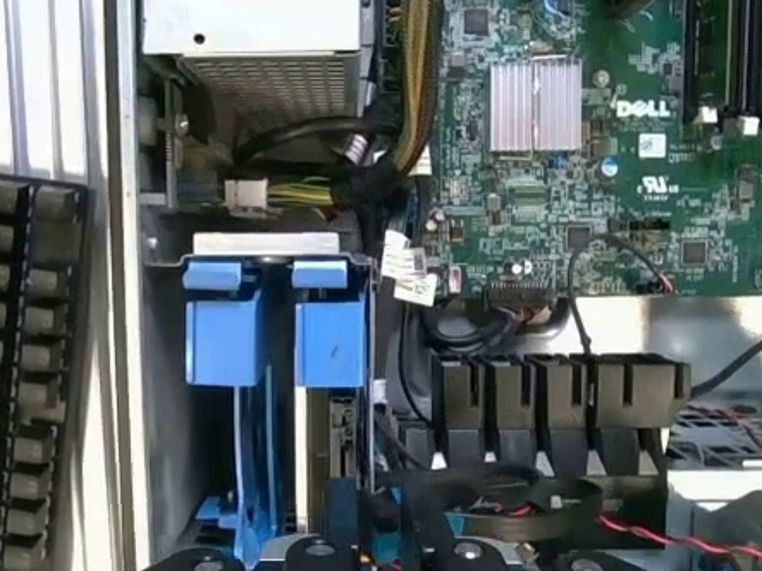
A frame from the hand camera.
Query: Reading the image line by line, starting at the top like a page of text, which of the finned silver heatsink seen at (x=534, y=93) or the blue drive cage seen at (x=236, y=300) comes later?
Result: The blue drive cage.
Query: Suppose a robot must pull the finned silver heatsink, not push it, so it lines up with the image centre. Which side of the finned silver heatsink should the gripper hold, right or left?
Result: Left.
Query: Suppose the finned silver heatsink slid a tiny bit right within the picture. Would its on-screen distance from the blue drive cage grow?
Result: Yes.
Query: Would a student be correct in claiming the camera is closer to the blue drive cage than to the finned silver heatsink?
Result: Yes.
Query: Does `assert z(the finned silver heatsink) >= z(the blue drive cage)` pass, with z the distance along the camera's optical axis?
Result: Yes.
